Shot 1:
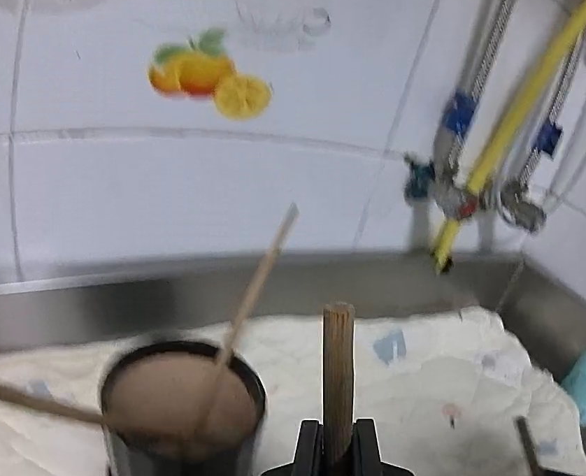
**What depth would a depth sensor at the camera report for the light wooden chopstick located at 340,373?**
0.110 metres.

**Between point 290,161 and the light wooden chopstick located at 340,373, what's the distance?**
0.286 metres.

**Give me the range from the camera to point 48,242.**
0.308 metres.

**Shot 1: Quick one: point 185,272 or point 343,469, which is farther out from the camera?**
Point 185,272.

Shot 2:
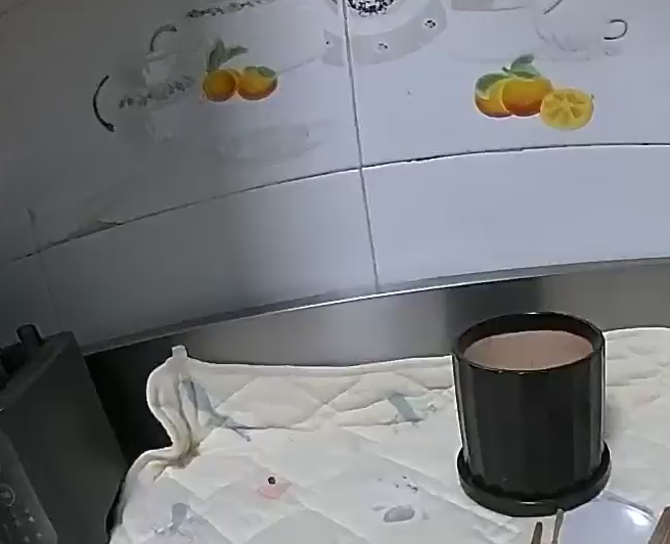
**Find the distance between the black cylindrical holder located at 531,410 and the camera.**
0.368 metres.

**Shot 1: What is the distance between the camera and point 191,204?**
0.355 metres.

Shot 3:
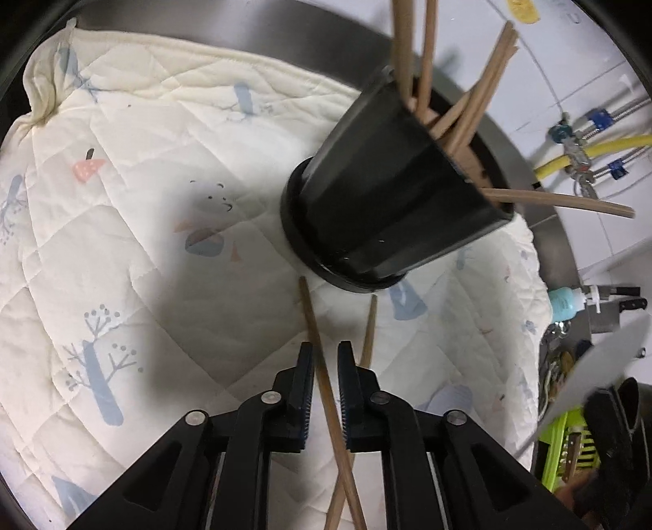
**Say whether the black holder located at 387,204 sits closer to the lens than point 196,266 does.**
Yes.

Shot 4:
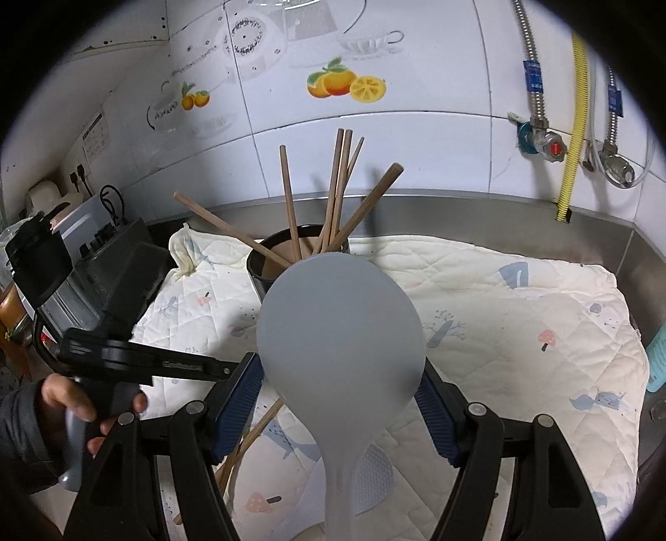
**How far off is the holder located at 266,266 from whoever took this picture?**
0.268 metres.

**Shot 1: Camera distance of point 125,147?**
0.307 metres.

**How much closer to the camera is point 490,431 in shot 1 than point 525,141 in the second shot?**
0.124 metres.

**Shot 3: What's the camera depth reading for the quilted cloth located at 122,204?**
0.109 metres.

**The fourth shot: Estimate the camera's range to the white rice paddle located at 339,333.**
0.104 metres.

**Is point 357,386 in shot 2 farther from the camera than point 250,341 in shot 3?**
Yes.

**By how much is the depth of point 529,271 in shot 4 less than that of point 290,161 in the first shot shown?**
0.105 metres.

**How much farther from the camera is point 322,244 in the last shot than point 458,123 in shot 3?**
0.140 metres.

